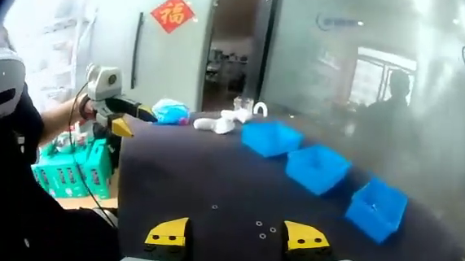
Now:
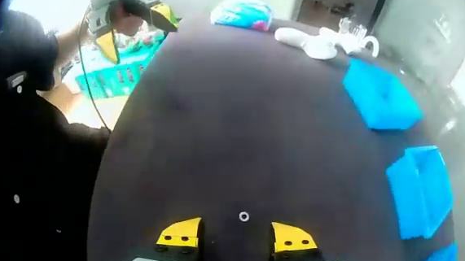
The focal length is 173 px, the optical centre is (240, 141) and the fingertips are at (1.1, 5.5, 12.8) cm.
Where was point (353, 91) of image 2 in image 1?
[250, 142]
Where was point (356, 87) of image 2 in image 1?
[251, 139]
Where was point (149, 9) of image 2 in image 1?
[136, 108]
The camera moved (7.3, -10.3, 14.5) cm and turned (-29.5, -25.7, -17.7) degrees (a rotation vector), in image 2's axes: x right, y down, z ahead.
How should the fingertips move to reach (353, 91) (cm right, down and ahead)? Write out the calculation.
Same point in image 1: (250, 142)
Lens distortion: too large to triangulate
Estimated depth ≈ 24.2 cm
Right of the camera ≈ 19.2 cm
Down from the camera ≈ -8.6 cm
From the fingertips = (right, down, depth) − fingertips = (19.2, -8.6, 24.2) − (1.1, 5.5, 12.8) = (18.1, -14.1, 11.4) cm
If I closed now, would that point be between the fingertips? no
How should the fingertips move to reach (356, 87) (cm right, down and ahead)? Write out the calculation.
Same point in image 1: (251, 139)
Lens distortion: too large to triangulate
Estimated depth ≈ 23.2 cm
Right of the camera ≈ 19.3 cm
Down from the camera ≈ -9.1 cm
From the fingertips = (right, down, depth) − fingertips = (19.3, -9.1, 23.2) − (1.1, 5.5, 12.8) = (18.2, -14.6, 10.4) cm
If I closed now, would that point be between the fingertips? no
